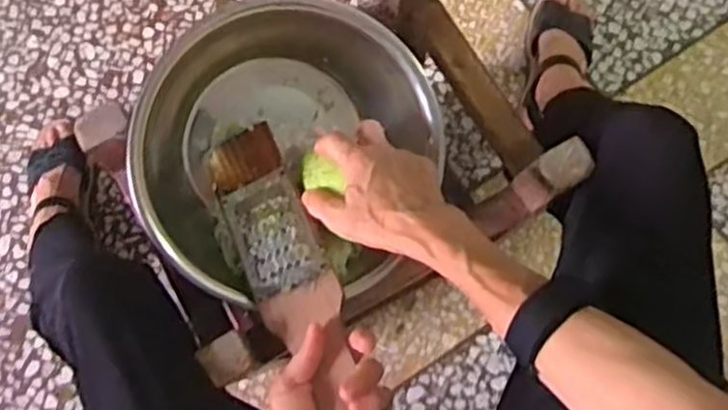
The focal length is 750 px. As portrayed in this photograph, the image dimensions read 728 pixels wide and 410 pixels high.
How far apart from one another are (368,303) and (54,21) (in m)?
0.718

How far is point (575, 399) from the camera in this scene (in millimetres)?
466

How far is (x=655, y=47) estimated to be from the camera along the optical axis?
110.7cm

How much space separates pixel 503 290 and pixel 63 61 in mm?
816

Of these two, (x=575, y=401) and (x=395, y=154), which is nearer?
(x=575, y=401)

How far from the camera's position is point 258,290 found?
60.6 centimetres

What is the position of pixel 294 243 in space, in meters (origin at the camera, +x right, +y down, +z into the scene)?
(-0.058, 0.031, 0.619)

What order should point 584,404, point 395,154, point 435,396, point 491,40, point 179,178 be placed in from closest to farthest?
point 584,404
point 395,154
point 179,178
point 435,396
point 491,40

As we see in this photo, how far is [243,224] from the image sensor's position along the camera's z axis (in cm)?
63.5

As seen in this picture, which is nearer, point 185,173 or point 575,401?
point 575,401

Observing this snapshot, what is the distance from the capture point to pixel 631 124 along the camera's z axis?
603 millimetres

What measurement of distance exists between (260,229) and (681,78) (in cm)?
73.7

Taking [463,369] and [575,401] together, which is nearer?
[575,401]

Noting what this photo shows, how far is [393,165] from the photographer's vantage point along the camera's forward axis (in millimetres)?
577

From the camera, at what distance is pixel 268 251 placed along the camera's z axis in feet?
2.029

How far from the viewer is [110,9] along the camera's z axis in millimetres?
1073

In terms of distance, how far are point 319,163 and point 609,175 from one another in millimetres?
228

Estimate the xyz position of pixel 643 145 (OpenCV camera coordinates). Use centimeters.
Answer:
(20.8, -4.5, 58.7)

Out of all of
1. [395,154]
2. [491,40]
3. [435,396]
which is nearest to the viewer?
[395,154]

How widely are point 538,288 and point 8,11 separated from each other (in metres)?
0.929

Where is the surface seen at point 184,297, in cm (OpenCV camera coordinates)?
(-15.9, 8.2, 65.9)

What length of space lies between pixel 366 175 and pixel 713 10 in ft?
2.589

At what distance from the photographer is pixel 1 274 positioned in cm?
98.4
